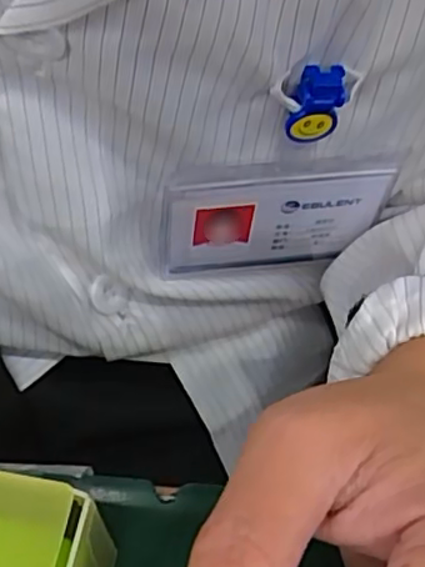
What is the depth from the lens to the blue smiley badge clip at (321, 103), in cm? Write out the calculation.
Edges: (270, 89), (357, 88)
Real size across the view: about 3.0 cm
Apparent size = sqrt((357 - 270)^2 + (89 - 88)^2) = 87 px
Focal length: about 720 px
Depth = focal length * real size / apparent size = 720 * 3.0 / 87 = 24.8 cm
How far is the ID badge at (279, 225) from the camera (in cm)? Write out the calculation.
Edges: (161, 224), (380, 207)
Real size across the view: about 9.6 cm
Apparent size = sqrt((380 - 161)^2 + (224 - 207)^2) = 220 px
Depth = focal length * real size / apparent size = 720 * 9.6 / 220 = 31.4 cm
